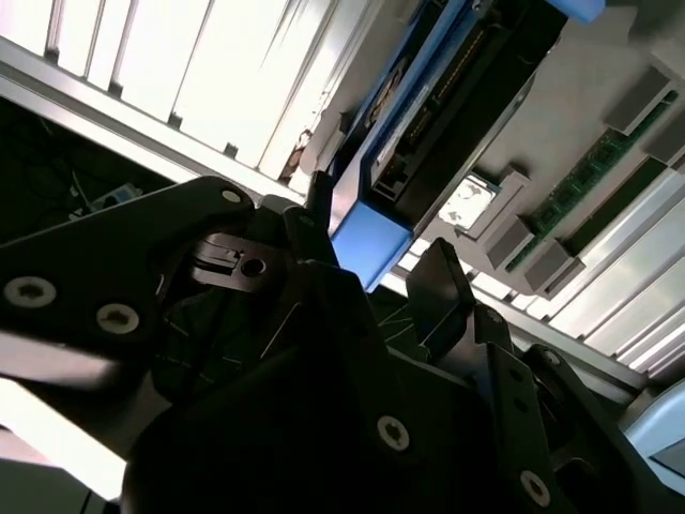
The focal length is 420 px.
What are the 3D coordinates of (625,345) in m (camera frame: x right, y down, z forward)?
(0.244, 0.078, 0.359)

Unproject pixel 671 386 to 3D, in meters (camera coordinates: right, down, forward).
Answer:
(0.295, 0.117, 0.373)

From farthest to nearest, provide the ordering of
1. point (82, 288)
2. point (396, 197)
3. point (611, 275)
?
point (611, 275) > point (396, 197) > point (82, 288)

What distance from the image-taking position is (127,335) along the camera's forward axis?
0.205 ft

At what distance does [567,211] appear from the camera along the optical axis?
10.24 inches

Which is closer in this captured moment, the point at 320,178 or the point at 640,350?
the point at 320,178

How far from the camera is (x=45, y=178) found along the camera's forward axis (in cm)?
118.6

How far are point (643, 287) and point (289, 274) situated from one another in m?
0.336

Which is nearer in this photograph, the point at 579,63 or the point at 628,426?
the point at 579,63

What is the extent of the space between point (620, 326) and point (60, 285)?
398 mm

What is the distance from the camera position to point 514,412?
0.266 ft

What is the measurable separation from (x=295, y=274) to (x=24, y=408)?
5.4cm

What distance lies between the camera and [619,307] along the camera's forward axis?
13.33 inches

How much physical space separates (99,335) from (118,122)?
0.263 meters

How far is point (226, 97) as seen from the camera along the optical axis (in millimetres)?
266

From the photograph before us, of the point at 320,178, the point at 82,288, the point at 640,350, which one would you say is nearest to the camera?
the point at 82,288

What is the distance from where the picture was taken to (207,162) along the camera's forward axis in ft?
0.947

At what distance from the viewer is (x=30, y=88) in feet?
0.877

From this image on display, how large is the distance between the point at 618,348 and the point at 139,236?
403mm

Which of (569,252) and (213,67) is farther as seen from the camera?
(569,252)

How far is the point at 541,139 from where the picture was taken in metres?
0.263

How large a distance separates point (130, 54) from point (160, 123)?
43mm

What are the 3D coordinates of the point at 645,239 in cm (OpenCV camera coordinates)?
(22.3, -1.1, 30.6)
